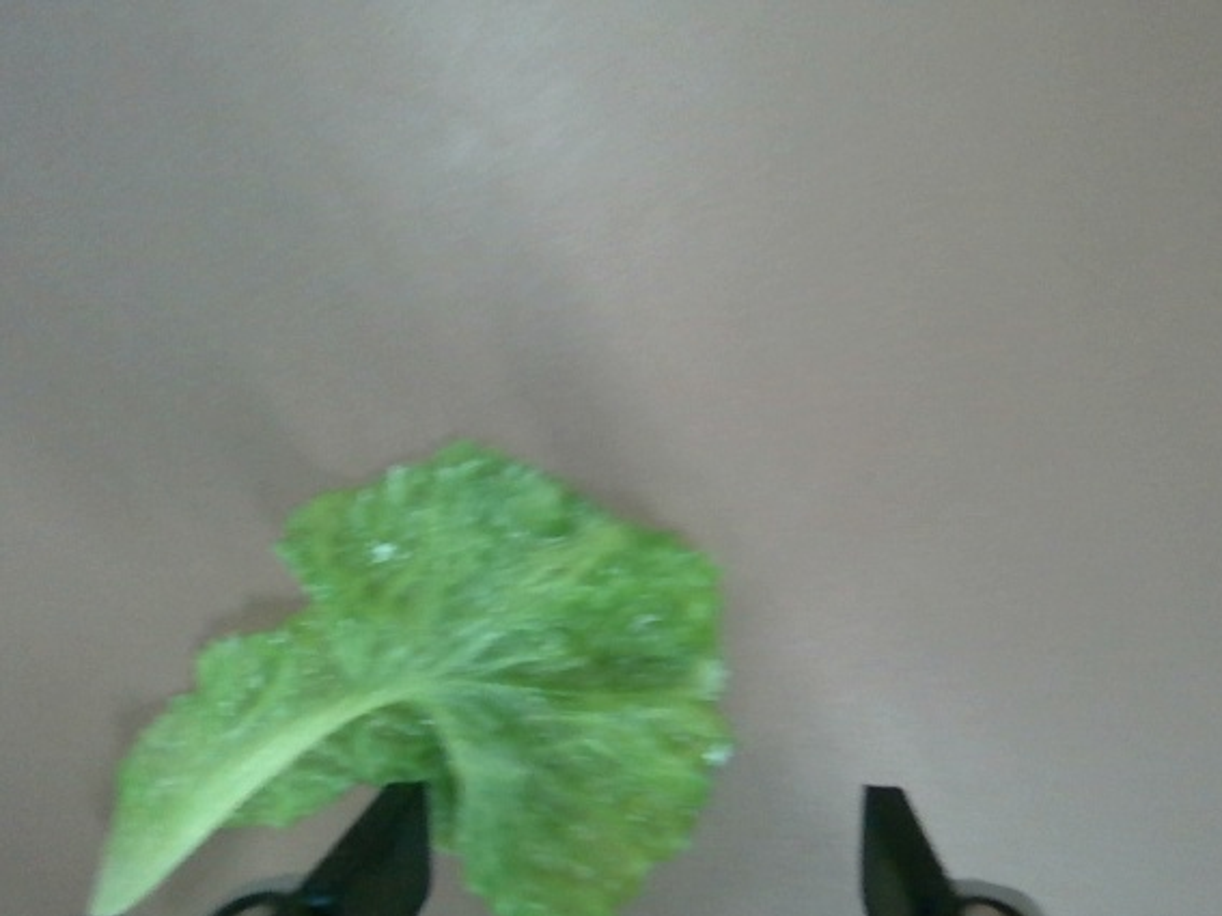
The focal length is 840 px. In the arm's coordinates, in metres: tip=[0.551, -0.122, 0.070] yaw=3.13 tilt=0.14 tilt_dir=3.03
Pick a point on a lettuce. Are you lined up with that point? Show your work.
Lettuce: at (501, 645)
Going straight down, the gripper lands at: (627, 739)
Offset right in the picture ~ -0.032 m
Offset up in the picture ~ 0.026 m
Picture right, in the arm's axes = (cos(yaw), sin(yaw)) = (cos(3.13), sin(3.13)) = (-1.000, 0.012)
Picture up, in the arm's axes = (-sin(yaw), cos(yaw)) = (-0.012, -1.000)
Move = offset right * picture right + offset up * picture up = -0.032 * (-1.000, 0.012) + 0.026 * (-0.012, -1.000) = (0.032, -0.026) m
Goal = tip + move = (0.551, -0.122) + (0.032, -0.026) = (0.583, -0.148) m
Length of the move = sqrt(0.032**2 + (-0.026)**2) = 0.041 m
Lined up (within 0.02 m)? 0.041 >= 0.02, so no
